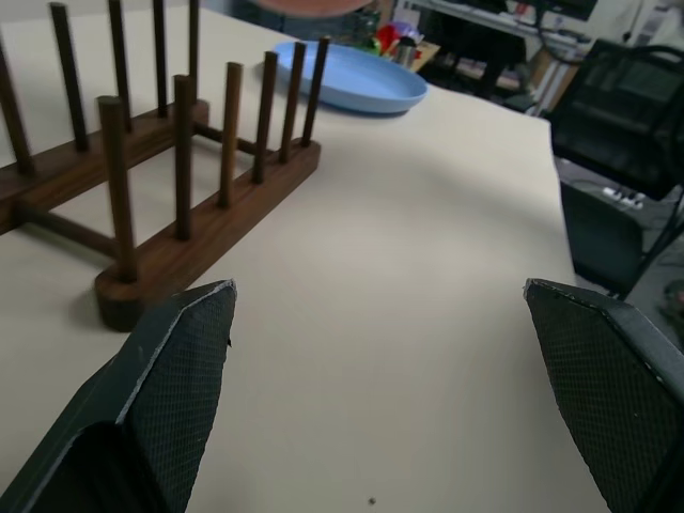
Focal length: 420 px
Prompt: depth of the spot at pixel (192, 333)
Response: Around 7.6 centimeters.

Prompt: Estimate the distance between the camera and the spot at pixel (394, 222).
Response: About 29.3 centimeters.

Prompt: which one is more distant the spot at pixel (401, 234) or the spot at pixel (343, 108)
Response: The more distant is the spot at pixel (343, 108).

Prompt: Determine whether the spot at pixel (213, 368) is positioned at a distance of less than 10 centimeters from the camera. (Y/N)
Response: Y

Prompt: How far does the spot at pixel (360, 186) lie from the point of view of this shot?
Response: 32.3 centimeters.

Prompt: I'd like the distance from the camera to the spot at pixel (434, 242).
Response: I'd say 28.5 centimeters.

